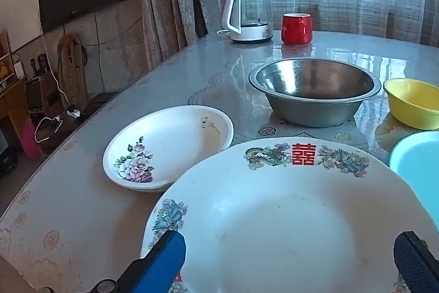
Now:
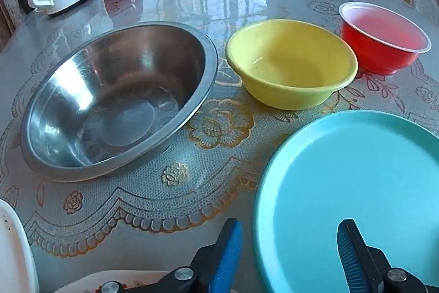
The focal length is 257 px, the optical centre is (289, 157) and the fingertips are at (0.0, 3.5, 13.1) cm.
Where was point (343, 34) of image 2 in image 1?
out of view
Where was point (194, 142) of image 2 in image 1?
[356, 127]
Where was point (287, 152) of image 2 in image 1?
[411, 140]
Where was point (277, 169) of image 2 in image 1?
[404, 144]
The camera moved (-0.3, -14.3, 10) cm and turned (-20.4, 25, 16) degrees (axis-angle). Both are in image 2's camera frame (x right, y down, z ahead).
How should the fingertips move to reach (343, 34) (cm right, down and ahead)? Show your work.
Match in image 1: out of view, so can't triangulate
Estimated depth ≈ 26.4 cm
Right of the camera ≈ 6.2 cm
Down from the camera ≈ -14.0 cm
From the fingertips = (right, down, depth) - fingertips = (6.2, -14.0, 26.4) - (0.0, 3.5, 13.1) = (6.2, -17.5, 13.3) cm
Would the fingertips close on that exact spot? no
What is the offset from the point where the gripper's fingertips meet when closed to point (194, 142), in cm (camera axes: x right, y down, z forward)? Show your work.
Match in image 1: (356, 127)
Lens distortion: small
Corrected for the turn = (356, 127) rotated by (20.4, -25, -16) degrees = (217, 23)
Disparity in y = 23 - 142 = -119 px
Pixels from centre = 23 - 157 = -134 px
Depth = (focal length × move down - pixels from centre × move ahead) / disparity = (257 × (-14.3) - (-134) × 10) / (-119) = (-3675.1 - (-1340)) / (-119) = -2335.1 / (-119) = 19.6 cm
Right of the camera ≈ -7.7 cm
Down from the camera ≈ -1.1 cm
From the fingertips = (right, down, depth) - fingertips = (-7.7, -1.1, 19.6) - (0.0, 3.5, 13.1) = (-7.7, -4.6, 6.5) cm
Would the fingertips close on that exact spot? no
